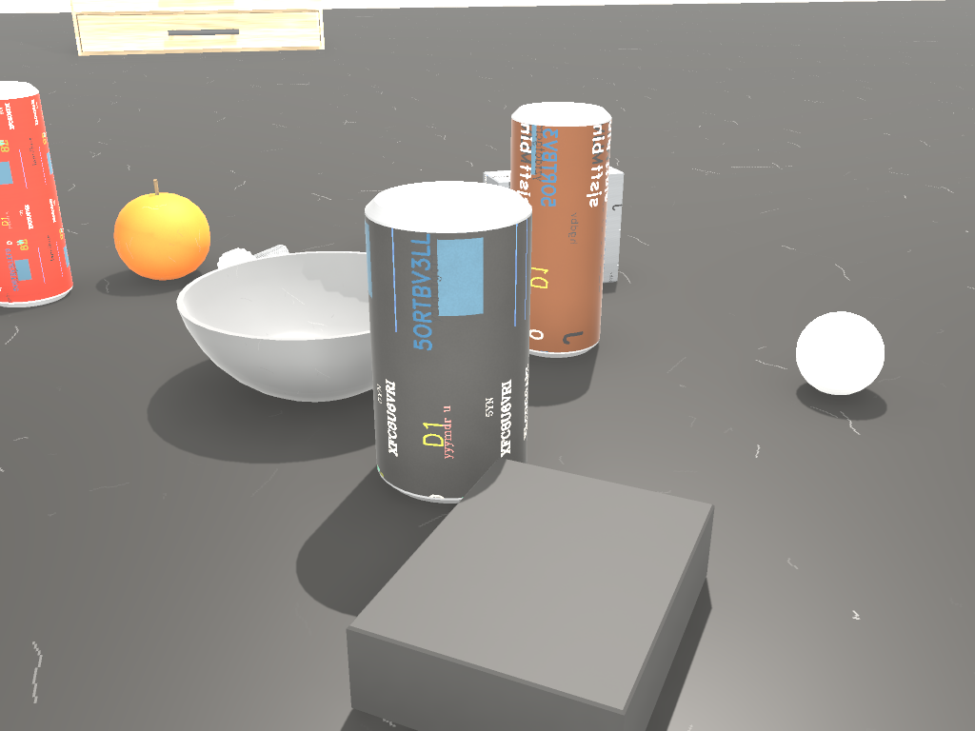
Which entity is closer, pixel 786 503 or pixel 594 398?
pixel 786 503

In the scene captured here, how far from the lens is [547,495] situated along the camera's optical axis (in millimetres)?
347

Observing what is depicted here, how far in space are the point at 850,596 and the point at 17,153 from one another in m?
0.518

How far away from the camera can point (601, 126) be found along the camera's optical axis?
1.624 ft

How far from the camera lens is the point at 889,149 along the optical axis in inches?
43.32

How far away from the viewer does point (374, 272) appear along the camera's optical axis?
1.223 feet

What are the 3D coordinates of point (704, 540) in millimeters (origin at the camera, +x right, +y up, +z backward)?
(75, -60, -332)

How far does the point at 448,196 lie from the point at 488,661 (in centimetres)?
18.8

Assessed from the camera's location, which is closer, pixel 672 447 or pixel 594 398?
pixel 672 447

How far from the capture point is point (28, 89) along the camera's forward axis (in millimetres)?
579

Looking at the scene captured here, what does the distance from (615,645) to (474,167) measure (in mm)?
791

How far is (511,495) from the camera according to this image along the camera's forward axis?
347 mm

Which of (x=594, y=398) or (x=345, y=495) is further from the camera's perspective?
(x=594, y=398)

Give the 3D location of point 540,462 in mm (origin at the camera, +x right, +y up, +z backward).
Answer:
(24, -43, -433)

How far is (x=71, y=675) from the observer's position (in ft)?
1.003

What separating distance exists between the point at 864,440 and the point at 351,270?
0.955ft

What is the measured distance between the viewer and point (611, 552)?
0.314m
